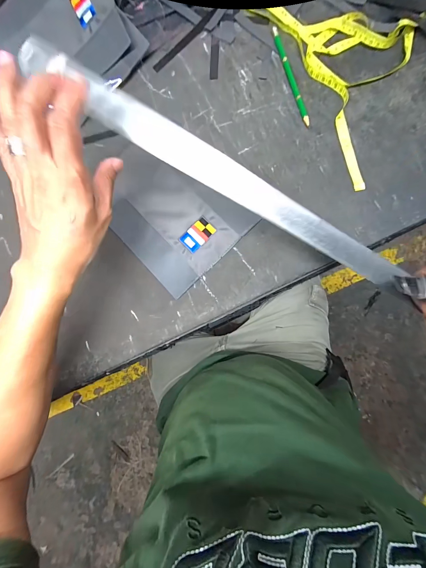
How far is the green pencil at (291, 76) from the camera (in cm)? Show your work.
Edge pixels: (272, 26), (308, 126)
Physical size across the view ≈ 15.6 cm
Size in the image = √((308 − 272)² + (126 − 26)²) = 106 px
Focal length ≈ 250 px
Distance = focal length × physical size ÷ size in the image = 250 × 15.6 ÷ 106 = 36.8 cm
